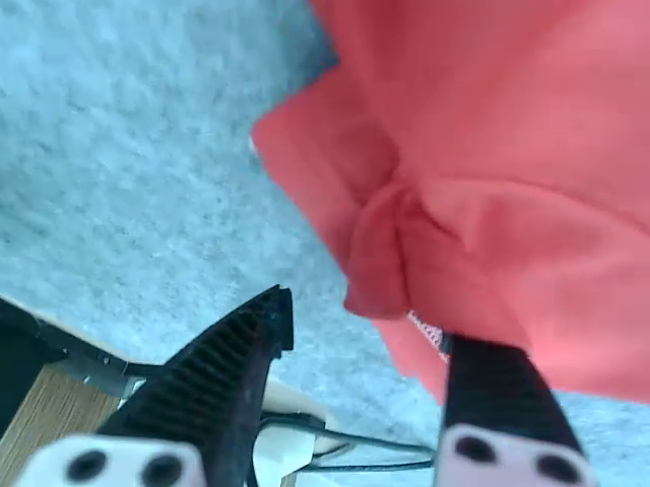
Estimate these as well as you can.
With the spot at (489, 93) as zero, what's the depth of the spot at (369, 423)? 14.8 cm.
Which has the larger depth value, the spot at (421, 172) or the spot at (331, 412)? I think the spot at (331, 412).
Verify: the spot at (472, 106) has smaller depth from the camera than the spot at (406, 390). Yes
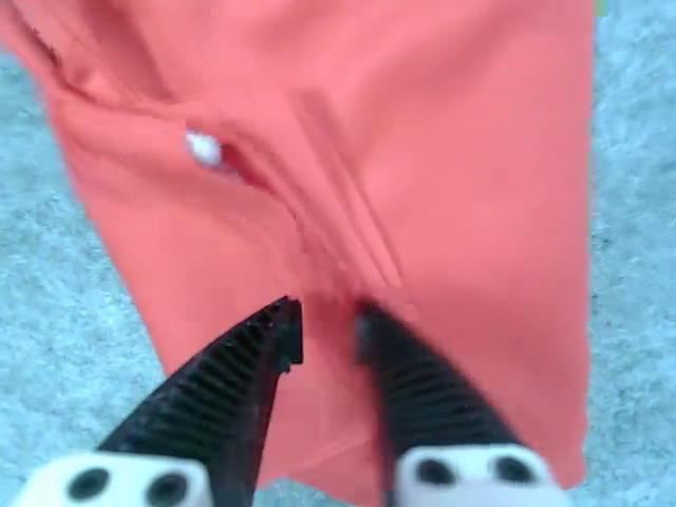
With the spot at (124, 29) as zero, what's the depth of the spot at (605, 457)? 6.4 cm.
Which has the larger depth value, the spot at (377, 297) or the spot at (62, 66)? I think the spot at (377, 297).
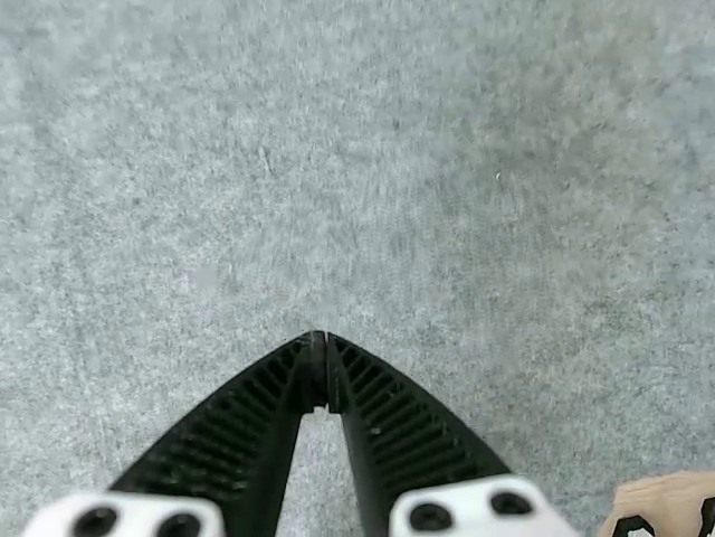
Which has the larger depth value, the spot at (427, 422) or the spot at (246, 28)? I think the spot at (246, 28).
